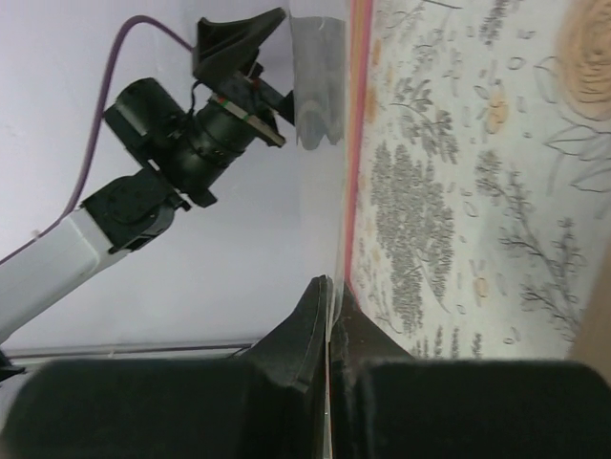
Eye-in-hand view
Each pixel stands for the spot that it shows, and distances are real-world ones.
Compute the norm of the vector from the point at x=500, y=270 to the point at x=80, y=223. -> Around 37.9 centimetres.
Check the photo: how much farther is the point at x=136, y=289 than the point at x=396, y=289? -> Around 44.8 centimetres.
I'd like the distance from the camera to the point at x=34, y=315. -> Around 40.5 centimetres.
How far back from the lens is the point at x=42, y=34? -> Around 47.6 centimetres.
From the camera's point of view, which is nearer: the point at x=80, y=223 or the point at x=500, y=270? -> The point at x=500, y=270.
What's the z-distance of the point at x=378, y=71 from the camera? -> Around 30.4 centimetres.
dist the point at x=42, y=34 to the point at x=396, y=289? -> Around 48.2 centimetres.
